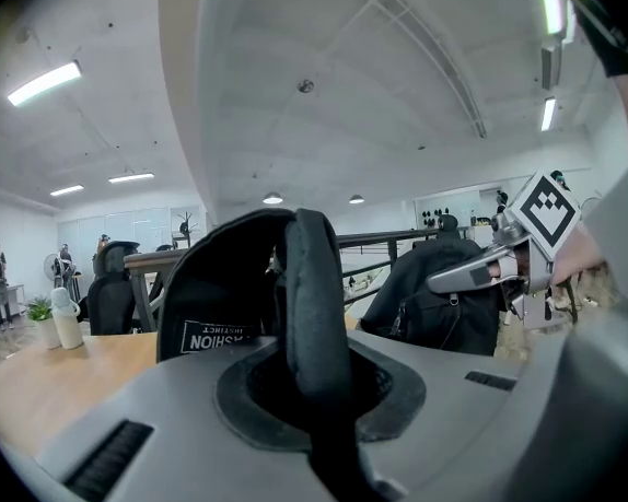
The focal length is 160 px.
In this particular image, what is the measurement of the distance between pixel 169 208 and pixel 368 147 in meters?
6.205

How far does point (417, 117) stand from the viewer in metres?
2.859

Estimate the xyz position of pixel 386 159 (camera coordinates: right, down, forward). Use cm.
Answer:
(244.9, -312.5, 484.4)

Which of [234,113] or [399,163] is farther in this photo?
[399,163]

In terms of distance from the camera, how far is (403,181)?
569.3cm

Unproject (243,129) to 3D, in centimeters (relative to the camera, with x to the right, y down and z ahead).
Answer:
(-162.8, -274.2, 307.7)

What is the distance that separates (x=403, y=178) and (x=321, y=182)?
3.277 meters

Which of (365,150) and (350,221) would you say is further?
(350,221)

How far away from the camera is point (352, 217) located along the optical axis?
27.527 ft

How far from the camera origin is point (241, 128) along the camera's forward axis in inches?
119.28

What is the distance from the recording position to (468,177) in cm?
421.3

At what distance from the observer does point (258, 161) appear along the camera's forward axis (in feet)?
14.675

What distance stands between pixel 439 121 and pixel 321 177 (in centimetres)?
428.8

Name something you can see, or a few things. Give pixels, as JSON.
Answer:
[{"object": "padded black band", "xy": [312, 294]}]

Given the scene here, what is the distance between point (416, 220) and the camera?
6788 mm

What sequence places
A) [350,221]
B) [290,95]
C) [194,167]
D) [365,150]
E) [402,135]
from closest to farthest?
1. [194,167]
2. [290,95]
3. [402,135]
4. [365,150]
5. [350,221]

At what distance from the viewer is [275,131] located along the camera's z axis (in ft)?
11.053

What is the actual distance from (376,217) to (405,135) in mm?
4191
